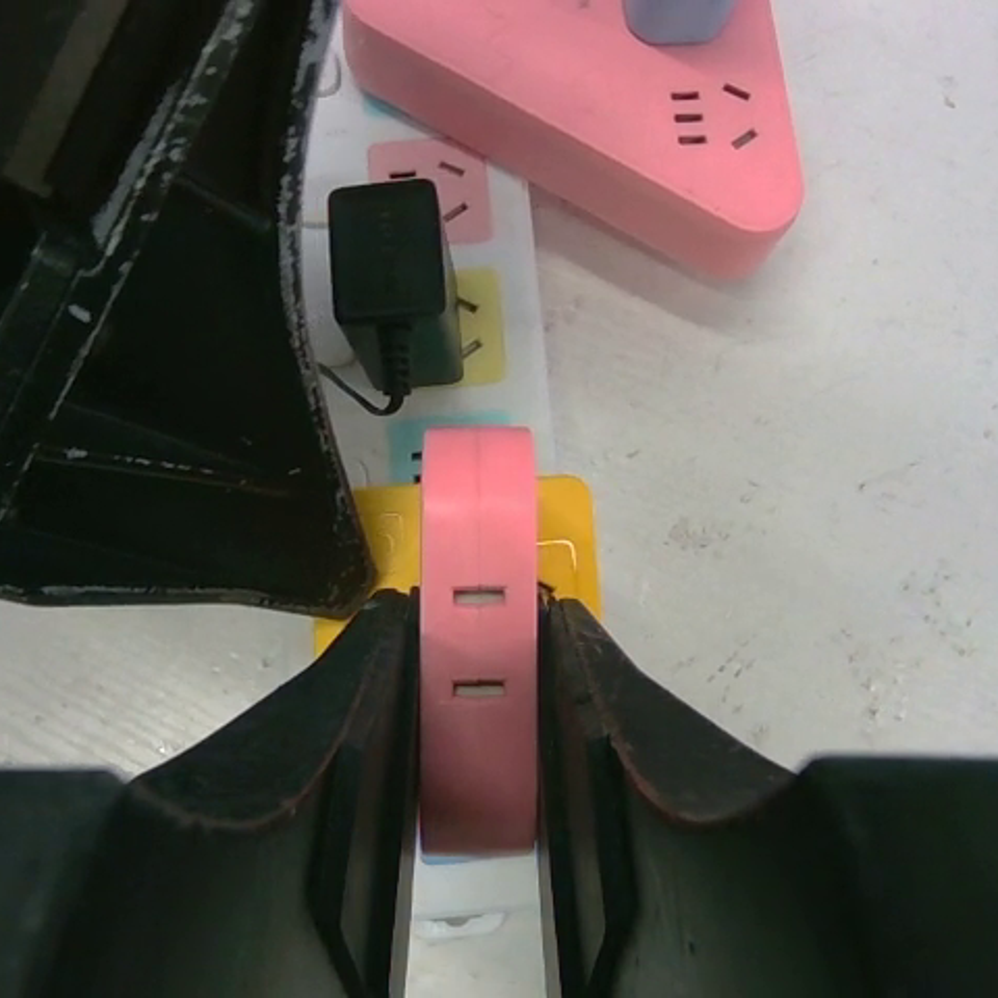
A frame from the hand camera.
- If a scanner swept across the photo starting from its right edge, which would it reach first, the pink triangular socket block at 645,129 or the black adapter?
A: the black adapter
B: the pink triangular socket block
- B
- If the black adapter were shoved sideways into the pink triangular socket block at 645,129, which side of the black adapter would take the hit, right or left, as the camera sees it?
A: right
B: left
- A
